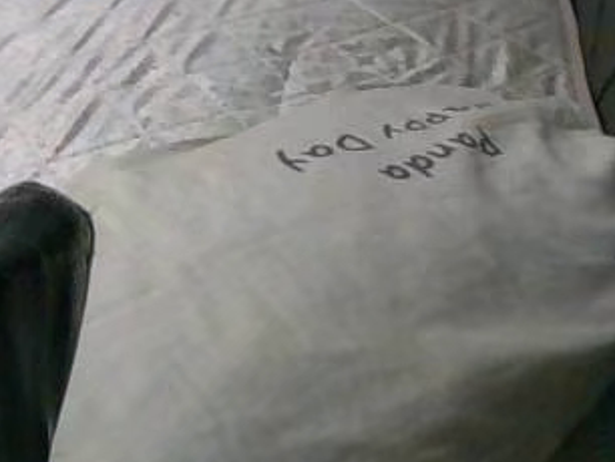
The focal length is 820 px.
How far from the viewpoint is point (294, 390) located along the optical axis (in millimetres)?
349

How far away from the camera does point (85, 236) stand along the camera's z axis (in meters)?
0.096

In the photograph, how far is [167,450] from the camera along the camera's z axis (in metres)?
0.321

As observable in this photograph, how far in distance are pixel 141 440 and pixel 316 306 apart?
100 mm

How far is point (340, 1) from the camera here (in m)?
1.023

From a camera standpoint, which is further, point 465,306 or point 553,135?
point 553,135

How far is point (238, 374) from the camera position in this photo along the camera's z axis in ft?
1.140

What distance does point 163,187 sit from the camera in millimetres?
449

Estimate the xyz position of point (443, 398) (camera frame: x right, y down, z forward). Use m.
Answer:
(0.061, 0.075, 0.370)

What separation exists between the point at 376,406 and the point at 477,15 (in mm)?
756

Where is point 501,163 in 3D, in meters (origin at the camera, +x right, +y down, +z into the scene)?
(0.113, -0.039, 0.475)

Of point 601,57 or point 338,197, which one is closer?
point 338,197

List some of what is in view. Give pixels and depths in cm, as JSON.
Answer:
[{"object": "pillow", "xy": [318, 302], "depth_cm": 37.9}]

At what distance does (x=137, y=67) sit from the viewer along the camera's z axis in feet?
2.854

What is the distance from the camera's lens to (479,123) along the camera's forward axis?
19.63 inches

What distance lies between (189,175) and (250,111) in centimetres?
36.8

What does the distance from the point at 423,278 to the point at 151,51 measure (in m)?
0.592

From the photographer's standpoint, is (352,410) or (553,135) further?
(553,135)
